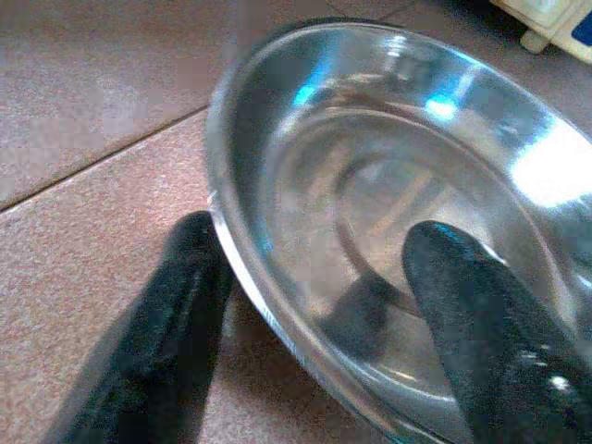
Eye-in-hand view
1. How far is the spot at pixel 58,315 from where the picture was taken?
93 millimetres
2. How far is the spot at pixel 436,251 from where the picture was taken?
90 millimetres
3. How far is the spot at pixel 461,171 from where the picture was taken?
175 millimetres
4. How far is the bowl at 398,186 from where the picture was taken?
158 millimetres
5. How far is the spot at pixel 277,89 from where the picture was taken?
131 millimetres
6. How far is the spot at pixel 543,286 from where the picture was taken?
153 millimetres
